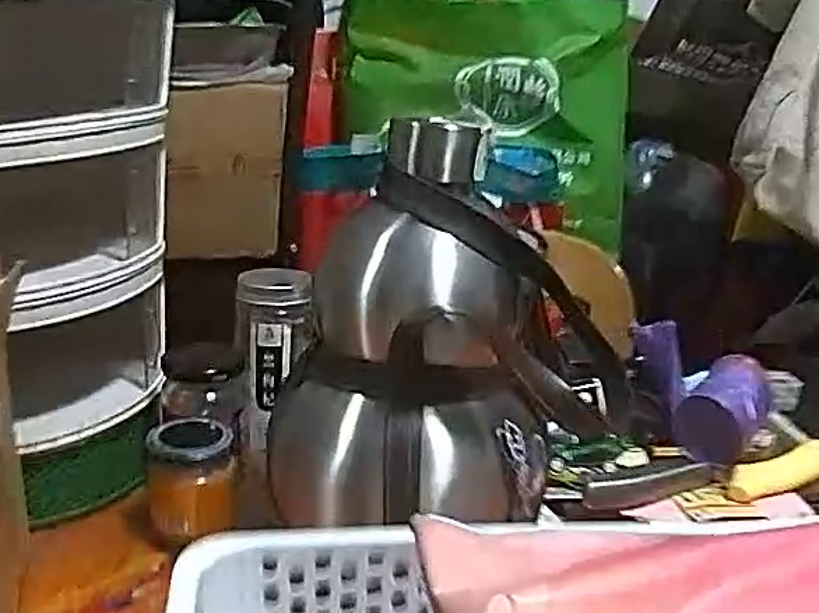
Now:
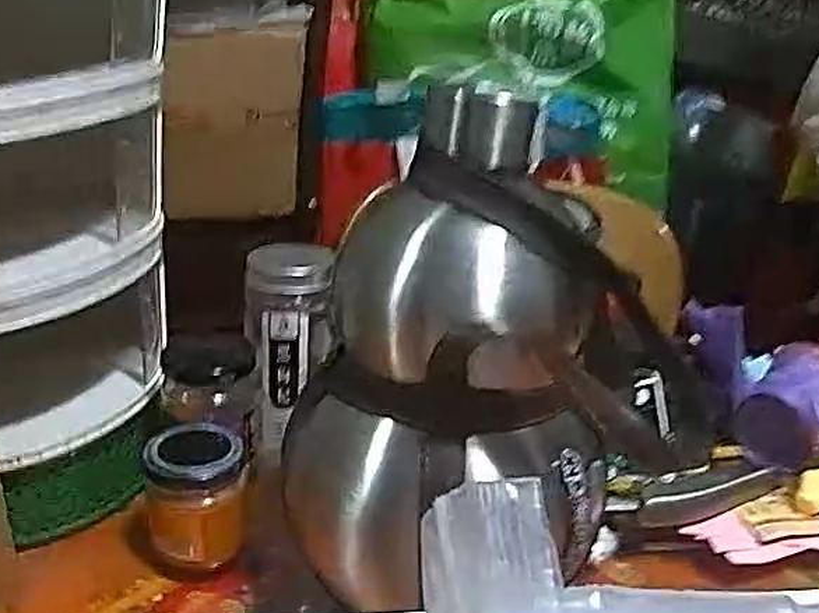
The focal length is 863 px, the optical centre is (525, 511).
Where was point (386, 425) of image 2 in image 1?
[357, 400]
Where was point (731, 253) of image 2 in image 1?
[686, 294]
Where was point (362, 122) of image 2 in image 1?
[339, 171]
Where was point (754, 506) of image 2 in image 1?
[690, 495]
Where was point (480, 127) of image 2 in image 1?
[433, 148]
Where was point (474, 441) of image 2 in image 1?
[430, 411]
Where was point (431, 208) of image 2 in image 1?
[393, 217]
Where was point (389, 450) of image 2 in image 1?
[359, 423]
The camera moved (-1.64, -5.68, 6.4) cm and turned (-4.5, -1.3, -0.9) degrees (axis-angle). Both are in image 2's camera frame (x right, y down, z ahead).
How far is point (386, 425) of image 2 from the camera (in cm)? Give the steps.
Match in image 1: (357, 400)
Lens distortion: small
Without the rotation = (357, 400) rotated by (4.5, 1.3, 0.9) degrees = (377, 328)
Disparity in y = 328 - 425 = -97 px
Pixels from centre = 328 - 511 = -183 px
Depth = (focal length * move down - pixels from centre * move ahead) / disparity = (863 * (-5.68) - (-183) * 6.4) / (-97) = (-4901.84 - (-1171.2)) / (-97) = -3730.64 / (-97) = 38.5 cm
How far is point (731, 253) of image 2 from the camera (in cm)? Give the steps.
Match in image 1: (686, 294)
Lens distortion: too large to triangulate
Depth ~ 110.9 cm
